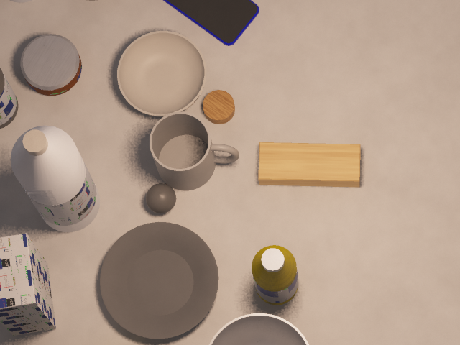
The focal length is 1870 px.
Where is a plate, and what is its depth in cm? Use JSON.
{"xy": [159, 280], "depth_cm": 260.9}
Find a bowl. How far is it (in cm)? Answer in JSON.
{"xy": [162, 73], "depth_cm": 268.9}
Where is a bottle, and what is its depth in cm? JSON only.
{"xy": [55, 178], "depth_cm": 240.4}
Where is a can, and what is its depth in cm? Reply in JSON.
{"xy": [51, 65], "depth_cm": 266.9}
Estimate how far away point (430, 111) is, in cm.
265.5
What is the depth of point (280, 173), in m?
2.608
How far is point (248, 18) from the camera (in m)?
2.699
